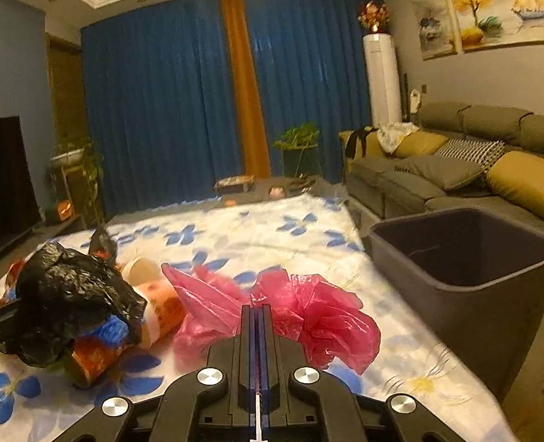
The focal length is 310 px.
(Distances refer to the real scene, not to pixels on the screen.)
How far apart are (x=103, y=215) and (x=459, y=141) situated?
336.5cm

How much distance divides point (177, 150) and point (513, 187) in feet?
10.340

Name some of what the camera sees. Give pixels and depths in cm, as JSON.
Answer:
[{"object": "grey bin", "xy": [466, 259], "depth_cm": 45.8}, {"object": "pink plastic bag", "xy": [307, 309], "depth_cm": 14.2}]

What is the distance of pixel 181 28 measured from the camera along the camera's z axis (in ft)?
9.418

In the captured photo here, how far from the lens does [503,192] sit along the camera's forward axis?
1.381m

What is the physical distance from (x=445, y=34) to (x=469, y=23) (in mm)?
372

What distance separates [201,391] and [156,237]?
0.612m

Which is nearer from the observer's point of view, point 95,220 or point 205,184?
point 95,220

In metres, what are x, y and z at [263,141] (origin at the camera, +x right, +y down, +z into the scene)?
(-0.090, -0.876, 3.333)

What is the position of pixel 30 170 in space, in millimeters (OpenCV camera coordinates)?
(-1897, -443, 1863)

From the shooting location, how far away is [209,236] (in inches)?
23.90

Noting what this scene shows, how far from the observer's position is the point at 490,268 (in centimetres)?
41.2

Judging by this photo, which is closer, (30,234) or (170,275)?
(170,275)

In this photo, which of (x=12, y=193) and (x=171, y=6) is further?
(x=171, y=6)

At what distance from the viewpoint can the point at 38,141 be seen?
1992 mm

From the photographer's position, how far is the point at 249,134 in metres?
3.290

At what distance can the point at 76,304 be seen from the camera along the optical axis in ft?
0.441

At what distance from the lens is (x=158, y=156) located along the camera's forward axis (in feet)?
10.743
